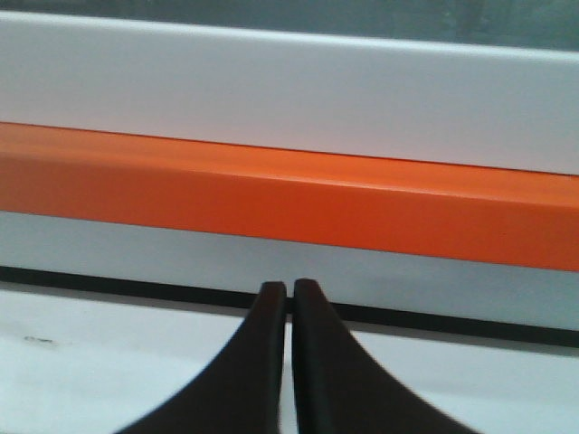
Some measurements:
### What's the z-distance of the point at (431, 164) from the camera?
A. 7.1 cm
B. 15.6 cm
B. 15.6 cm

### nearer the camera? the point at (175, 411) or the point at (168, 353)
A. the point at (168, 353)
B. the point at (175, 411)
B. the point at (175, 411)

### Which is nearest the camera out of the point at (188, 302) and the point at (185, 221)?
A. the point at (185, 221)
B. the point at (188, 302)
A. the point at (185, 221)

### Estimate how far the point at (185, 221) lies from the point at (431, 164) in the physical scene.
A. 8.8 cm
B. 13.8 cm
A. 8.8 cm

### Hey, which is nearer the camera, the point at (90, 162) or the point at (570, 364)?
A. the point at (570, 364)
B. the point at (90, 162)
B. the point at (90, 162)

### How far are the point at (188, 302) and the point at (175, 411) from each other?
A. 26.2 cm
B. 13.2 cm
B. 13.2 cm

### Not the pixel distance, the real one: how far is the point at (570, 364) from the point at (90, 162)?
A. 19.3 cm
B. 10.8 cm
A. 19.3 cm

